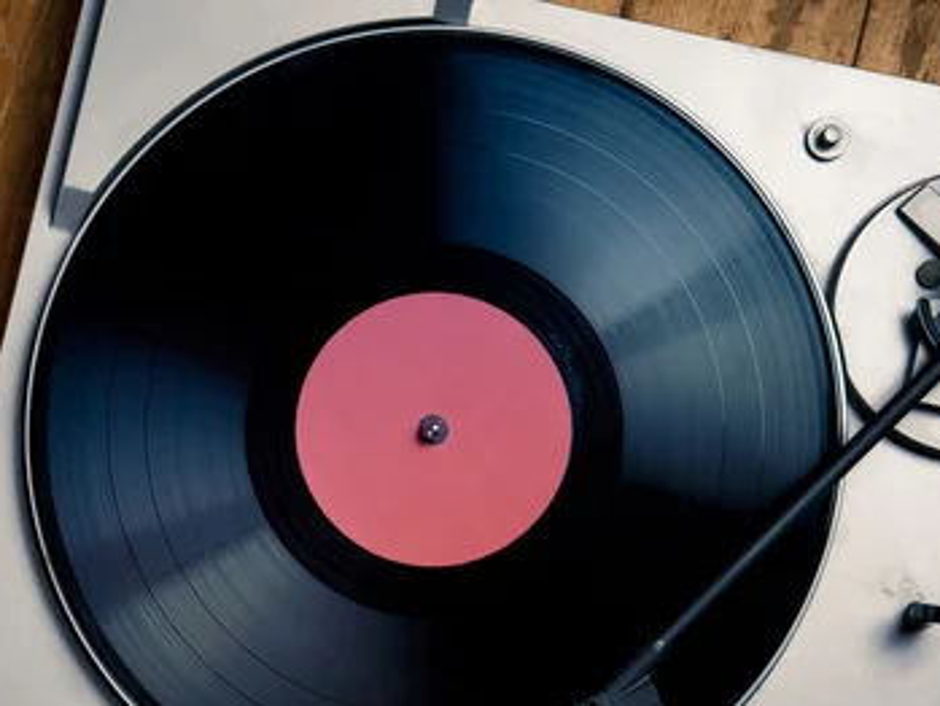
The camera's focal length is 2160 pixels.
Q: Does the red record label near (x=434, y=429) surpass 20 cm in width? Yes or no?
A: No
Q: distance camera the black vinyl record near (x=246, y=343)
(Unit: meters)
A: 0.799 m
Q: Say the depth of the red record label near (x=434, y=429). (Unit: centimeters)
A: 80.0 cm
